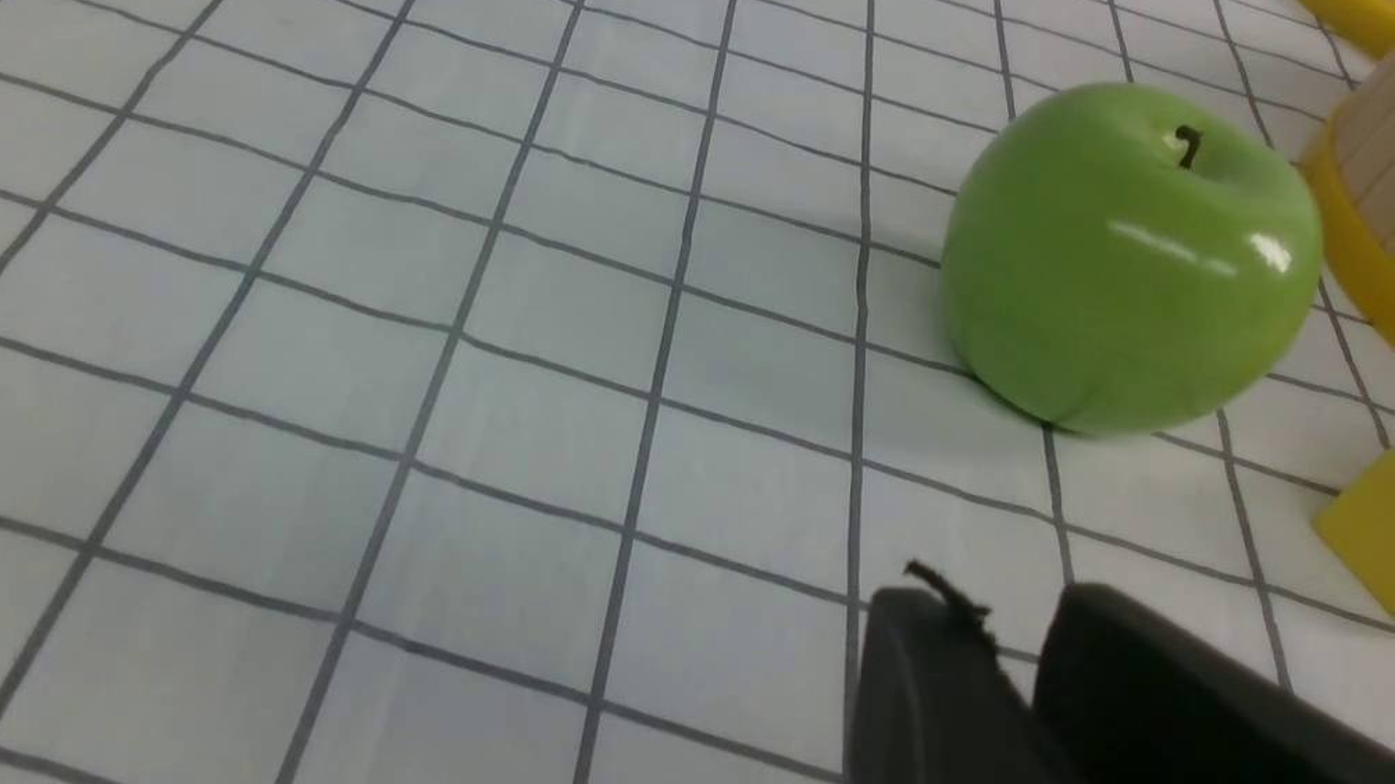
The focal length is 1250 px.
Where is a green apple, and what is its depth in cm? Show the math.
Pixel: (1133, 243)
Edges: (1038, 416), (1212, 115)
Size in pixels = √((1212 - 1038)² + (416 - 115)²) = 348 px
True size ≈ 7.7 cm
Distance from the camera = focal length × true size / size in pixels = 1250 × 7.7 / 348 = 27.7 cm
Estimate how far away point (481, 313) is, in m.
0.293
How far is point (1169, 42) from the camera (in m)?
0.470
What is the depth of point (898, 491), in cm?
28.2
